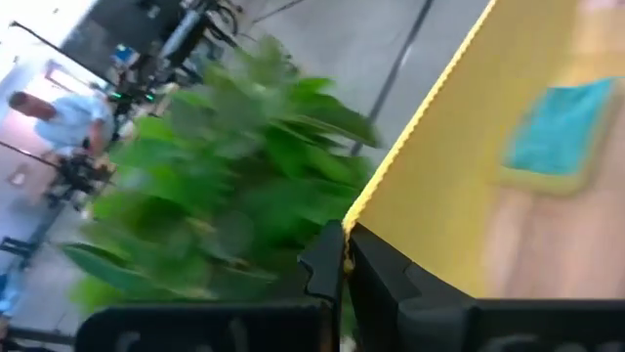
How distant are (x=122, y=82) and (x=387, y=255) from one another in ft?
10.421

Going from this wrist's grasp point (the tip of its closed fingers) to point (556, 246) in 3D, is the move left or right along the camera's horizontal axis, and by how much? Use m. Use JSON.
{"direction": "right", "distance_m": 0.278}

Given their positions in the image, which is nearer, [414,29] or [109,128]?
[414,29]

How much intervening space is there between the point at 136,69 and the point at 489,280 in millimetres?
3017

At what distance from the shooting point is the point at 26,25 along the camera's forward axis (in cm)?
256.9

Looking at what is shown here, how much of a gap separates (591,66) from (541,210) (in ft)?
0.739

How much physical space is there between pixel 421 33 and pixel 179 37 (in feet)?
6.305

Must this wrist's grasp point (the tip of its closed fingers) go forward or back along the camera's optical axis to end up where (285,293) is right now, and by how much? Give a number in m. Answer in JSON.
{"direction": "back", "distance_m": 0.050}

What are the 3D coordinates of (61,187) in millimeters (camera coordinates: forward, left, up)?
(2603, 2116, -67)

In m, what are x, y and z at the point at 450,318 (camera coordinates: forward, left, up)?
(0.040, -0.017, -0.018)

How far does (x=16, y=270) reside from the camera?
2934 mm

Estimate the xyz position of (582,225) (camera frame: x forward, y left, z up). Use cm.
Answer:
(36.7, -31.4, -5.4)

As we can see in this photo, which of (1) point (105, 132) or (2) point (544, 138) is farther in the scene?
(1) point (105, 132)

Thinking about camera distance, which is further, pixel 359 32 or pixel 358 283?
pixel 359 32

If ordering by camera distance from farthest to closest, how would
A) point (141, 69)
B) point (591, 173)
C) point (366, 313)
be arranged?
1. point (141, 69)
2. point (591, 173)
3. point (366, 313)

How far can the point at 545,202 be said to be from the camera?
0.404 m

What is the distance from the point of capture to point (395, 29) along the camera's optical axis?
2.376 m

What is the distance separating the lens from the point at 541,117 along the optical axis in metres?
0.447

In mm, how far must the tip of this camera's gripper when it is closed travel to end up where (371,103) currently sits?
2129

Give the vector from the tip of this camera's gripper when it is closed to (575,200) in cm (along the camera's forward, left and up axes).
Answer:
(27.3, -30.9, -0.7)

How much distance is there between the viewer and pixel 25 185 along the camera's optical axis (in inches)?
104.77

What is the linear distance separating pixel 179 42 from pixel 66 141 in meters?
1.221

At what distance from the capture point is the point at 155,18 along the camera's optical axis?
2519 mm

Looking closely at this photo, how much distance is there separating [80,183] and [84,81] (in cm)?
95.1

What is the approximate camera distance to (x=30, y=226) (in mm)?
2795

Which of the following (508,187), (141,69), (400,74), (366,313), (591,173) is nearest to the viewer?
(366,313)

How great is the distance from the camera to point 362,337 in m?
0.081
